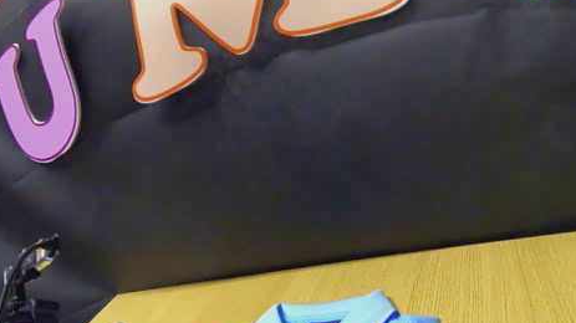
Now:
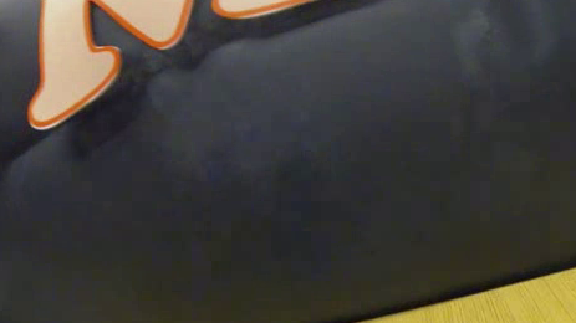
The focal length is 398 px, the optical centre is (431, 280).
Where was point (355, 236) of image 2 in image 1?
[372, 196]
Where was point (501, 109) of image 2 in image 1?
[484, 112]
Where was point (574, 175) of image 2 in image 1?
[542, 164]
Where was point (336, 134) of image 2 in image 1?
[362, 124]
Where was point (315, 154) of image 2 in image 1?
[347, 137]
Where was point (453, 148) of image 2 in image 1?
[446, 138]
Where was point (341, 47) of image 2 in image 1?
[368, 63]
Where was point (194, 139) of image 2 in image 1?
[262, 120]
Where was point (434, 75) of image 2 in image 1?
[434, 85]
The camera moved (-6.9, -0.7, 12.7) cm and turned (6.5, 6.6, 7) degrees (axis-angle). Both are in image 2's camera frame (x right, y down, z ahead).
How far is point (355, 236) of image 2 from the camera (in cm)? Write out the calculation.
In image 1: (372, 196)
Lens distortion: too large to triangulate
Depth ≈ 34.1 cm
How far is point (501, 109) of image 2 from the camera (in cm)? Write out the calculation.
In image 1: (484, 112)
Lens distortion: too large to triangulate
Depth ≈ 29.4 cm
